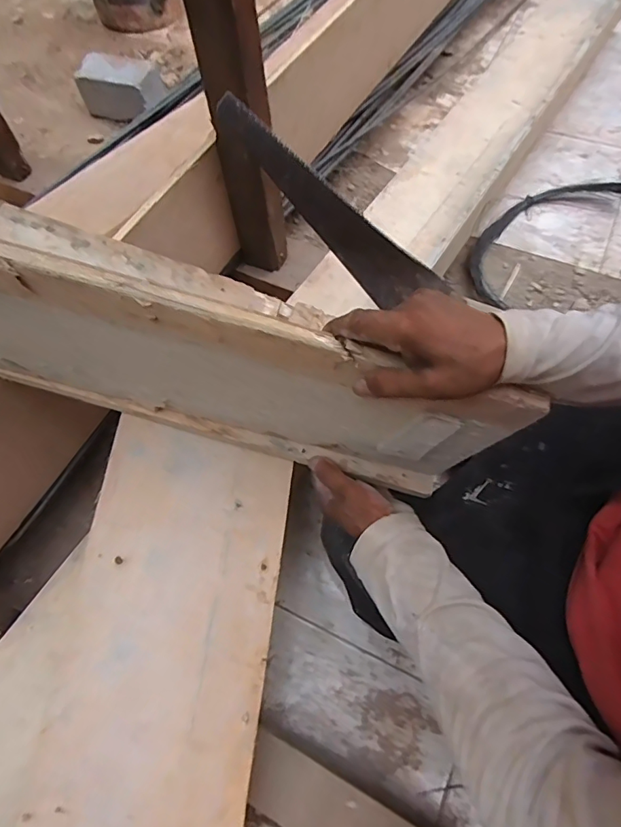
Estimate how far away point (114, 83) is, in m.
1.159
